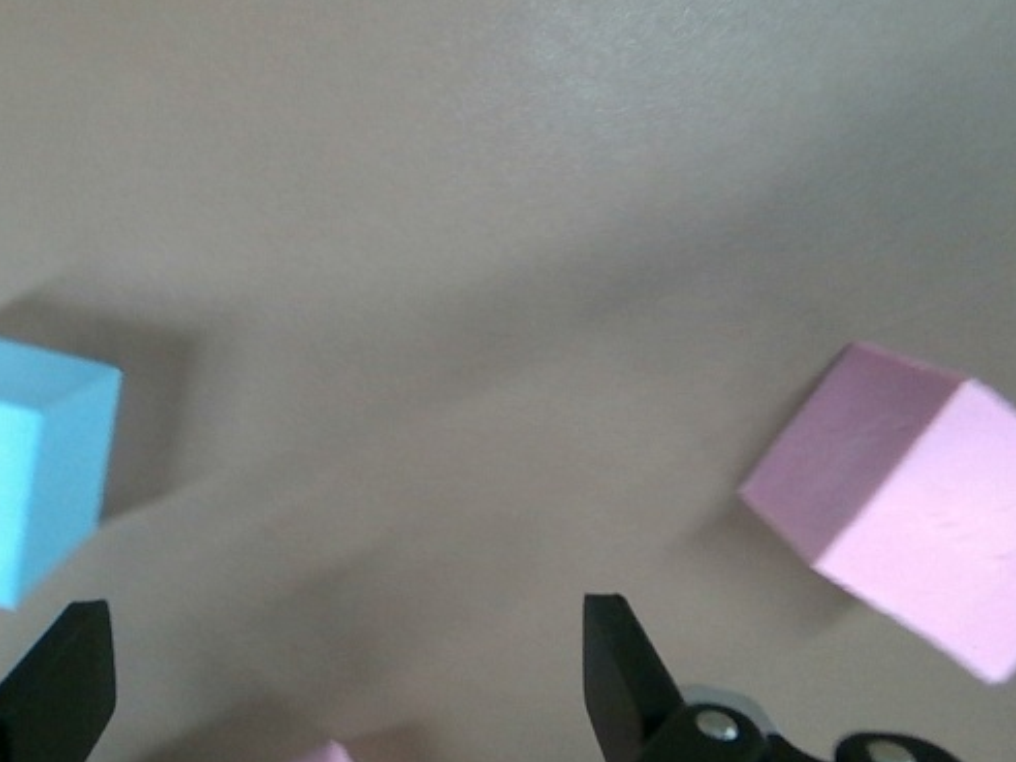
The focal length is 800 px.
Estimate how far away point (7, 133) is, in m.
0.267
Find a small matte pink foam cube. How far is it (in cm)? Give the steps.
Pixel: (907, 482)
Edges: (866, 599), (1007, 406)
Span in pixels = √((1007 − 866)² + (599 − 406)²) = 239 px
Actual span ≈ 6.3 cm
Distance = focal length × actual span / span in pixels = 800 × 6.3 / 239 = 21.1 cm
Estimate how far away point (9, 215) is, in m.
0.270
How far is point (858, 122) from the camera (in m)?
0.252
